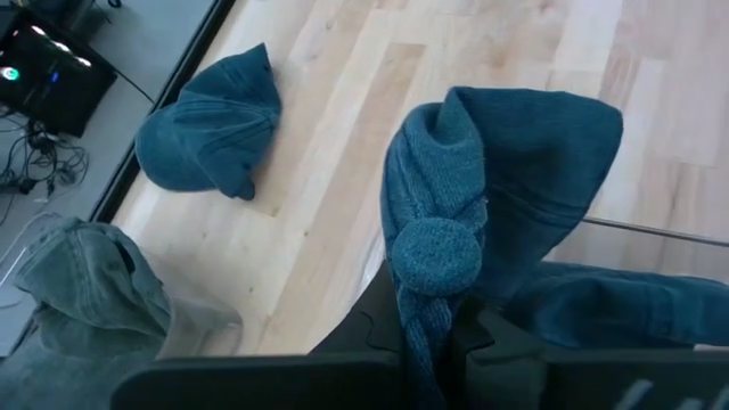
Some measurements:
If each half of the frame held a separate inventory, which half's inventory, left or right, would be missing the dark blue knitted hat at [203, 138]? Right
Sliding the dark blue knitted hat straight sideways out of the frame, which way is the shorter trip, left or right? Left
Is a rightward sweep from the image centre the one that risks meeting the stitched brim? No
